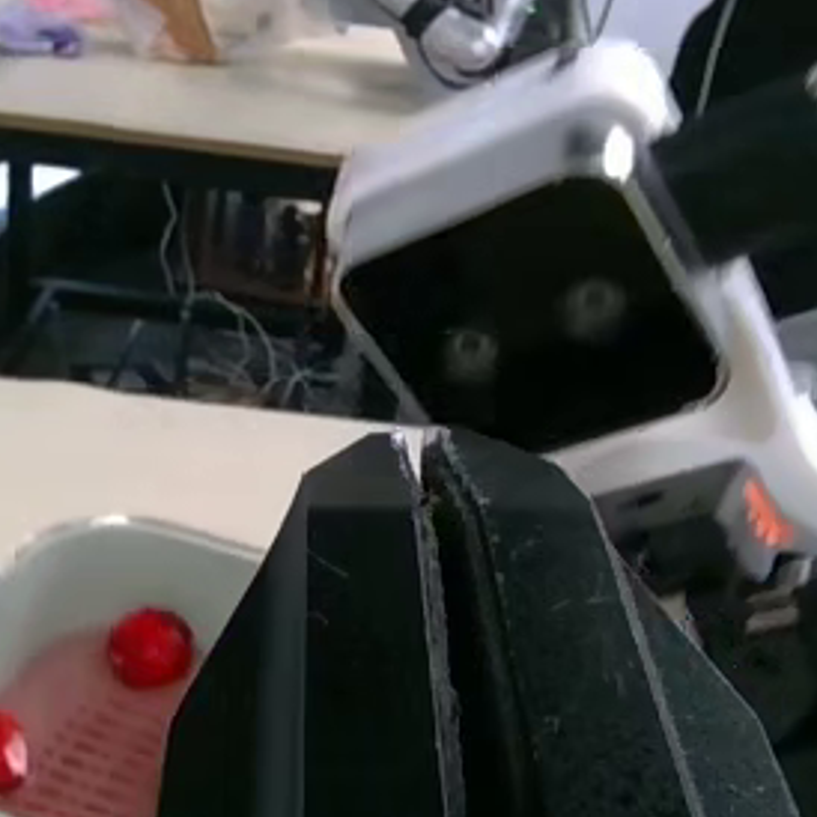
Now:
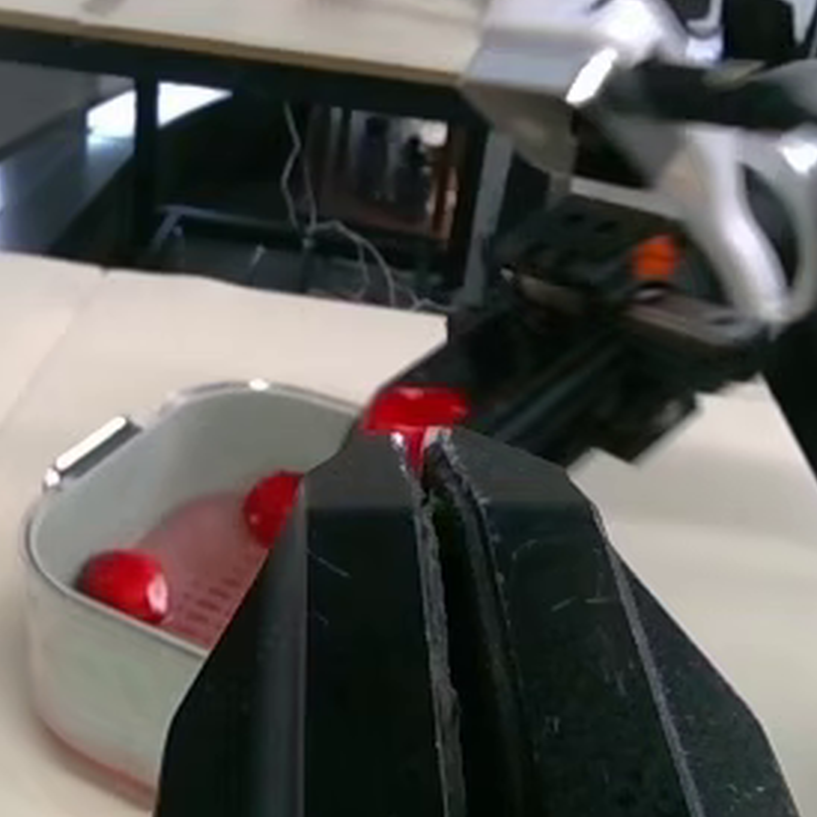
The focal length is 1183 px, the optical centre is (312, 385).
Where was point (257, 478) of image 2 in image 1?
[123, 617]
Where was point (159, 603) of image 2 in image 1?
[19, 765]
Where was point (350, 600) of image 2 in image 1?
on the gripper
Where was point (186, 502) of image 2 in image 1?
[47, 648]
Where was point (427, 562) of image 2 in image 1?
on the gripper
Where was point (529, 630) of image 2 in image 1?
on the gripper
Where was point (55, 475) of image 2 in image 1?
out of view
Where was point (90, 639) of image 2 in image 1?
out of view
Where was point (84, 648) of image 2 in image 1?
out of view
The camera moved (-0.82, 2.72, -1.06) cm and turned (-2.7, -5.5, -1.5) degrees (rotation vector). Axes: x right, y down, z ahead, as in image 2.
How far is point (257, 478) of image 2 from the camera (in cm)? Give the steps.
Same point in image 1: (123, 617)
Lens distortion: small
Corrected for the turn = (123, 617) rotated by (2.7, 5.5, 1.5) degrees = (234, 554)
Shift in y = 554 − 478 = 76 px
Pixels from centre = 554 − 385 = 169 px
Depth = (focal length × move down − pixels from centre × move ahead) ÷ shift = (1183 × 2.72 − 169 × (-1.06)) ÷ 76 = (3217.76 − (-179.14)) ÷ 76 = 3396.9 ÷ 76 = 44.7 cm
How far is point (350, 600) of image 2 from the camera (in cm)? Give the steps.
Same point in image 1: it moves with the camera, so can't triangulate
Depth by eye ≈ 7.0 cm
